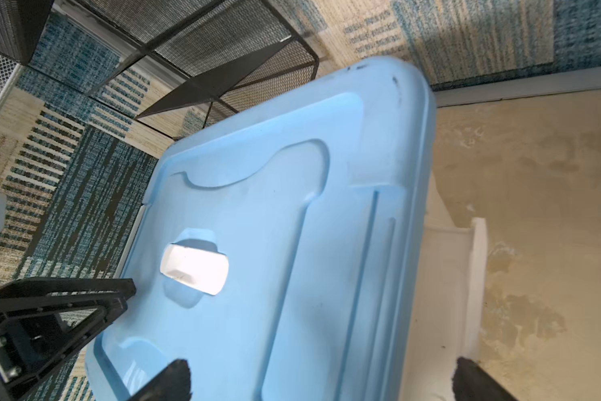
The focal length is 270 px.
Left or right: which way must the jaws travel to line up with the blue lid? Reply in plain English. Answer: Going by the photo, left.
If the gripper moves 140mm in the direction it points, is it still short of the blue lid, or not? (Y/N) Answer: N
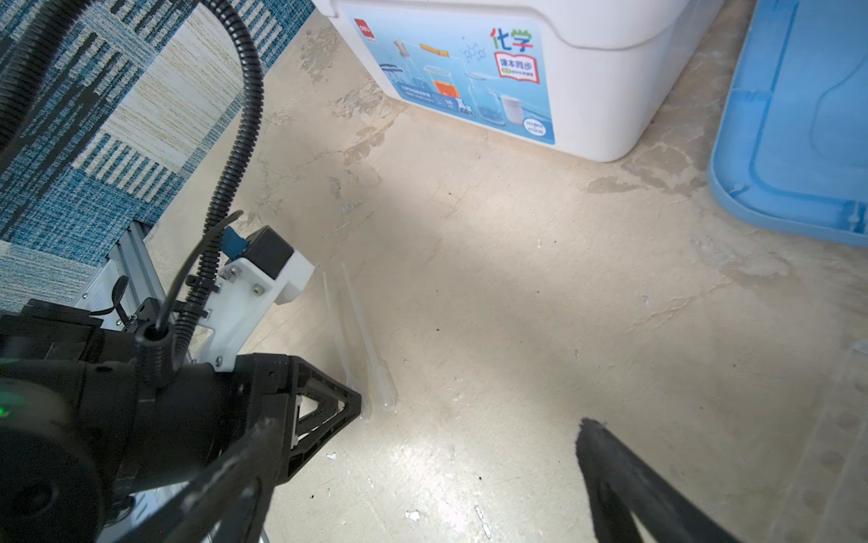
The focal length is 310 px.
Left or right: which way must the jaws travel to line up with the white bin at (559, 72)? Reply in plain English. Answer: Going by the photo, right.
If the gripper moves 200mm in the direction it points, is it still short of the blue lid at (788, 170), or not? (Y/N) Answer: N
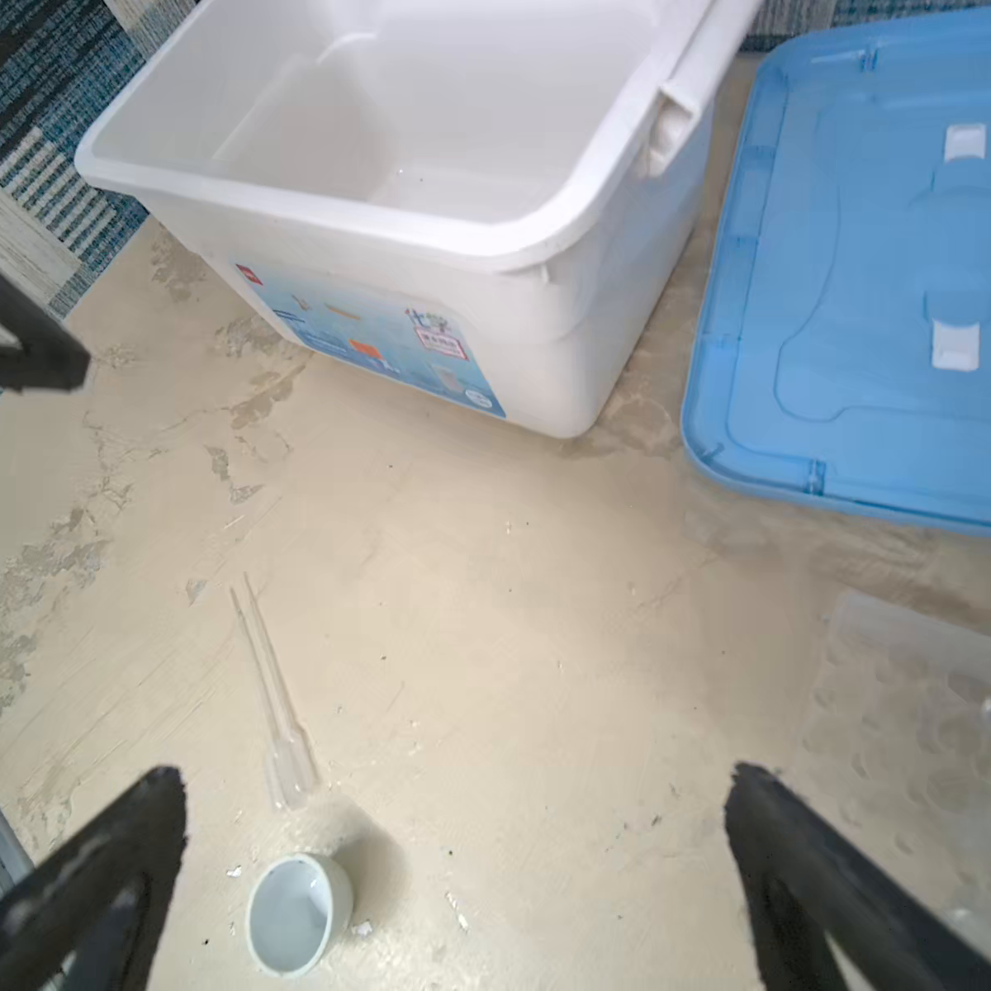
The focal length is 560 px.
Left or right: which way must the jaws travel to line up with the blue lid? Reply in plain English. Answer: Going by the photo, right.
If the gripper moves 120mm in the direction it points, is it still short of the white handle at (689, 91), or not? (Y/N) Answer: Y
